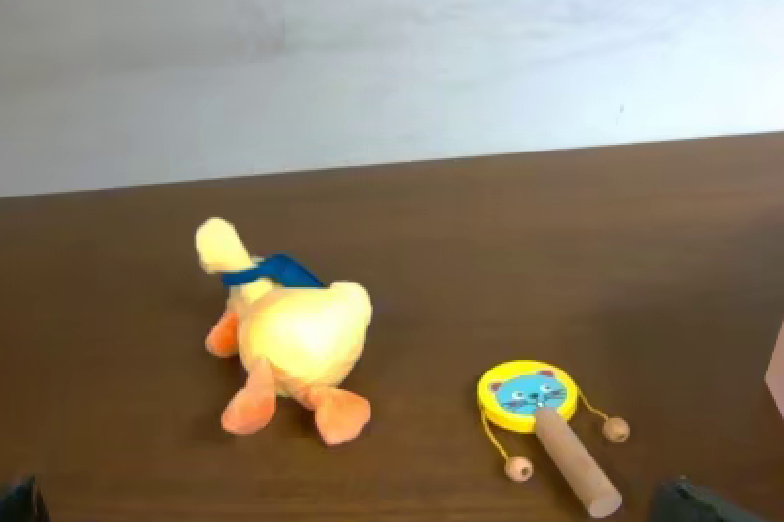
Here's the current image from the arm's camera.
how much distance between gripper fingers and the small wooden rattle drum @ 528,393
9.8in.
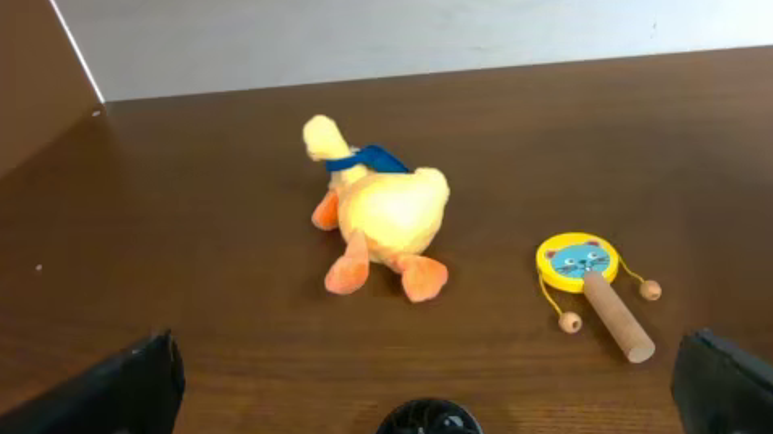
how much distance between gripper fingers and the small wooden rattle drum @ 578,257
9.9in.
